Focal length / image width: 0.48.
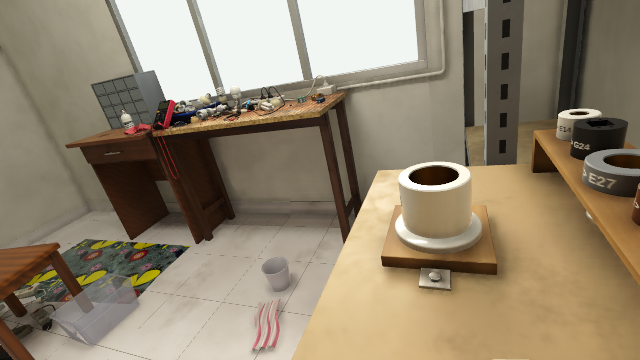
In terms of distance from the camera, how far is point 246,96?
184.0cm

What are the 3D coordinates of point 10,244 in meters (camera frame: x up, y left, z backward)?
(-0.494, 2.369, -2.403)

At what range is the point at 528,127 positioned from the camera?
1.143 meters

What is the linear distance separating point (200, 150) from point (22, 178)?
165.8 cm

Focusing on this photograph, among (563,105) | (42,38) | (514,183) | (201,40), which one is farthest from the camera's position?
(42,38)

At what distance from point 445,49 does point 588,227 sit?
1321 millimetres

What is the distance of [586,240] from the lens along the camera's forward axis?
0.852ft

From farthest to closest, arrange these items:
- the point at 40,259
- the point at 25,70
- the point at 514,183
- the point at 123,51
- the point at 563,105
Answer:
the point at 25,70, the point at 123,51, the point at 40,259, the point at 563,105, the point at 514,183

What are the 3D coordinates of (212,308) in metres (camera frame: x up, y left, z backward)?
(-0.587, 0.491, -1.435)

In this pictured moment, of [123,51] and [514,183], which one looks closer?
[514,183]

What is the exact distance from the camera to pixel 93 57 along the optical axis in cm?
212.1

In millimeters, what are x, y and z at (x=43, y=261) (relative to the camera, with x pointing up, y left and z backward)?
(-367, 1244, -1412)

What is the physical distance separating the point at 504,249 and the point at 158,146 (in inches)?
72.12

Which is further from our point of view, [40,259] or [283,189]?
[283,189]

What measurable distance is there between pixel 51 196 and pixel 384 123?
284.3 cm

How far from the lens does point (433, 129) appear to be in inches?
61.52

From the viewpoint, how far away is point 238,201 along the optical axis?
2.247 m

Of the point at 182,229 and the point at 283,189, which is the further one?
the point at 182,229

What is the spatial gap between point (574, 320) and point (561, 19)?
1462mm

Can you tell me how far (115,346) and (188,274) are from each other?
44.9cm

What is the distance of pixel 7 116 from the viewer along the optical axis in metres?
2.417

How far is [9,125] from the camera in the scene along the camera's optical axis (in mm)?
2426

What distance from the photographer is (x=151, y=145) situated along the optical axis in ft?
5.482
